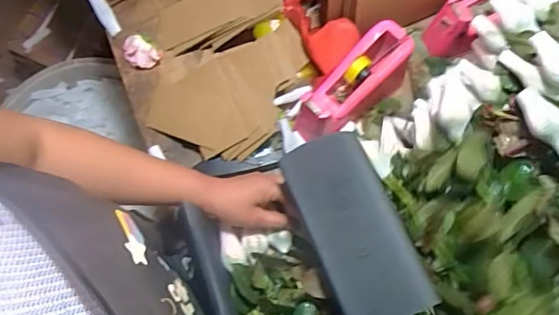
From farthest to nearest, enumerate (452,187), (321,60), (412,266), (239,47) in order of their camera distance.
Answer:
(239,47) → (321,60) → (452,187) → (412,266)

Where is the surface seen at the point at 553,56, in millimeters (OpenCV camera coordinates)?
(303, -111, 512)

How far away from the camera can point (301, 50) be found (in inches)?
27.59

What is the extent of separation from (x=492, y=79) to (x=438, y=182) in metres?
0.15

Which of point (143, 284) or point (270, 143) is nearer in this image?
point (143, 284)

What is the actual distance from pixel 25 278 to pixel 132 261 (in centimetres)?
8.0

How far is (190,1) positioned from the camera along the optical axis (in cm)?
80.8

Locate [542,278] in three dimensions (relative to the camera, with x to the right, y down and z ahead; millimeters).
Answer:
(304, 139, 536)

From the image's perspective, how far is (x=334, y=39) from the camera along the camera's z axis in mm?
698

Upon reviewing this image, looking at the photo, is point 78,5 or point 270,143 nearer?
point 270,143

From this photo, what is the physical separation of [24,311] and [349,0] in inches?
23.47

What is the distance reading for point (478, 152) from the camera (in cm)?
54.5

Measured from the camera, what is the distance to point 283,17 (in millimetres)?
740

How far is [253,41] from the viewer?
29.72 inches

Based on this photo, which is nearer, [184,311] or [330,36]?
[184,311]

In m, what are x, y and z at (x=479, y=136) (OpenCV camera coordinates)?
(0.237, -0.025, 0.549)

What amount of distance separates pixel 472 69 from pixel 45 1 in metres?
1.49

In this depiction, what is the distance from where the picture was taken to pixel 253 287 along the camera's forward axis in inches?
22.67

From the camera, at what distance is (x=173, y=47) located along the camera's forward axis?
81.1cm

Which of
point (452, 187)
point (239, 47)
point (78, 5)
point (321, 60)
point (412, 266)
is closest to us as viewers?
point (412, 266)

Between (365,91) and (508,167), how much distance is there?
0.23m

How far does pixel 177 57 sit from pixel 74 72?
0.67 metres

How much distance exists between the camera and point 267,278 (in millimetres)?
599
